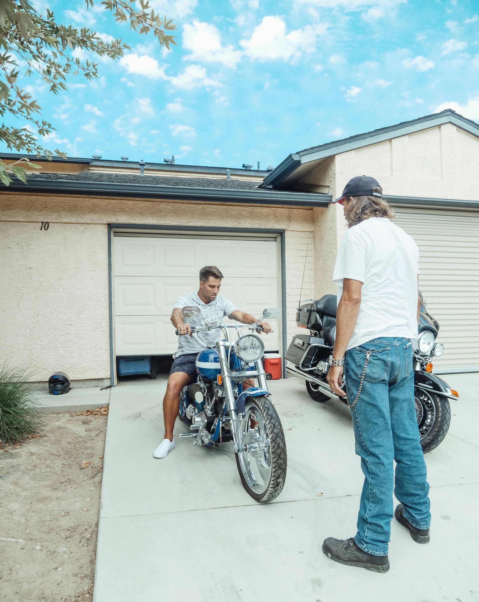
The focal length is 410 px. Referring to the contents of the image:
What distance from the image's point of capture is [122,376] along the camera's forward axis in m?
6.02

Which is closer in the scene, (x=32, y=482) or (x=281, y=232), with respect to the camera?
(x=32, y=482)

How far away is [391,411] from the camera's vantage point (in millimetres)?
2006

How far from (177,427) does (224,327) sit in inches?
60.5

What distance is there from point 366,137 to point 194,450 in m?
4.78

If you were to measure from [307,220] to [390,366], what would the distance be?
4703 millimetres

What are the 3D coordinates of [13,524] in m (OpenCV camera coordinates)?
(-1.35, 1.34, 2.45)

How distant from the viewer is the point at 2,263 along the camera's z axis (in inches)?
207

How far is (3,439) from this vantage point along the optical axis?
11.8ft

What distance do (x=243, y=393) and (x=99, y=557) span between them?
115 cm

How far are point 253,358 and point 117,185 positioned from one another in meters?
3.51

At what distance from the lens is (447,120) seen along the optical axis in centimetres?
606

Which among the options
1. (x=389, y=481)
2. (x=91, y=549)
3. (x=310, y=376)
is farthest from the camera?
(x=310, y=376)

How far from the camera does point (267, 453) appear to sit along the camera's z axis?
2426mm

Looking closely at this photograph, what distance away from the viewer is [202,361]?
2.99 metres

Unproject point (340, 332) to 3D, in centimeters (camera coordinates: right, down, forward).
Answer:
(47, 15, 192)

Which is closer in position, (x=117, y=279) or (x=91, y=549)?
(x=91, y=549)

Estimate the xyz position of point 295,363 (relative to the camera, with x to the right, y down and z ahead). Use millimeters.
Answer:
(614, 685, 4512)

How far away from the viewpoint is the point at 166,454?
324 centimetres

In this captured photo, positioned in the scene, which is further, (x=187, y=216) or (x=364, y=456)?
(x=187, y=216)

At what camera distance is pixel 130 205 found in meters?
5.62

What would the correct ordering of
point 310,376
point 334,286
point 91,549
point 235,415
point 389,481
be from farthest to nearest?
point 334,286 → point 310,376 → point 235,415 → point 91,549 → point 389,481

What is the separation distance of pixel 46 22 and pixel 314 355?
3621mm
